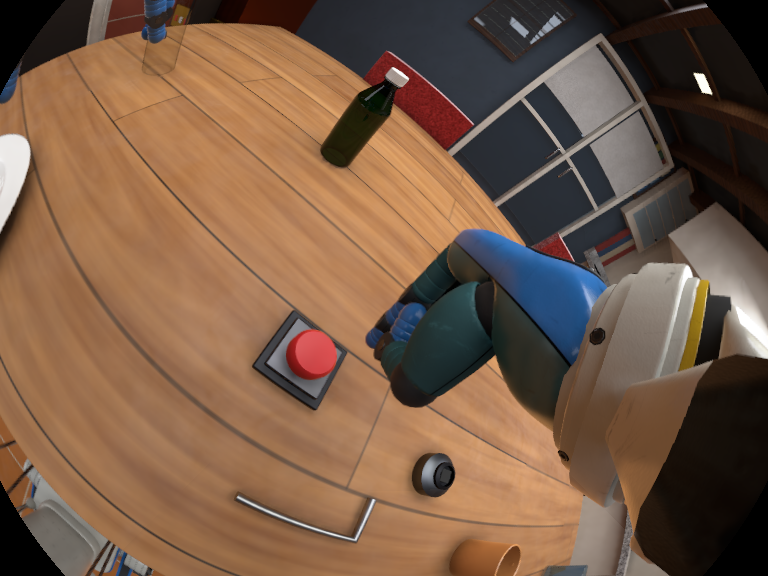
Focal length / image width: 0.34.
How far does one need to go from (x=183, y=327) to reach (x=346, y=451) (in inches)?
7.33

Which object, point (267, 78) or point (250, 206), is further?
point (267, 78)

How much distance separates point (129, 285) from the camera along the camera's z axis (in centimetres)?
14.7

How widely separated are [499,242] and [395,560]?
32.8cm

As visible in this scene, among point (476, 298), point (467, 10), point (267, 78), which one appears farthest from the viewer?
point (467, 10)

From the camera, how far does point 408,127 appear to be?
0.69m

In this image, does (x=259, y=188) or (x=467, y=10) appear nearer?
(x=259, y=188)

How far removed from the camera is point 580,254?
9.327 feet

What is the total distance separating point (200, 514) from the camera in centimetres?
10.9

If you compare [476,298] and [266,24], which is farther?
[266,24]

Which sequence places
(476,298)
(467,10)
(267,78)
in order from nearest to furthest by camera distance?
(476,298)
(267,78)
(467,10)

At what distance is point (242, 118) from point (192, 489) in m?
0.47

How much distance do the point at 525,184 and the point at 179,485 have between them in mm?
3254

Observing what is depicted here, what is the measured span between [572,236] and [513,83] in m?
2.05

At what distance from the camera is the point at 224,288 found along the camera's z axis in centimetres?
20.9

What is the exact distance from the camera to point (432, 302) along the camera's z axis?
14.8 cm

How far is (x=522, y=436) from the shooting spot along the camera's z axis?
1.302ft

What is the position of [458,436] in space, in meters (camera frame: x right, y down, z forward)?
(0.102, 0.203, 0.304)

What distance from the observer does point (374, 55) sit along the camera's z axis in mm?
2145

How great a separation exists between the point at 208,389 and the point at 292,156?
32.5 cm

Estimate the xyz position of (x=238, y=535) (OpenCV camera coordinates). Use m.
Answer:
(-0.118, 0.201, 0.116)

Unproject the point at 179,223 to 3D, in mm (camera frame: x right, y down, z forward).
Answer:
(-206, -65, 198)

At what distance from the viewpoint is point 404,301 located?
149 millimetres
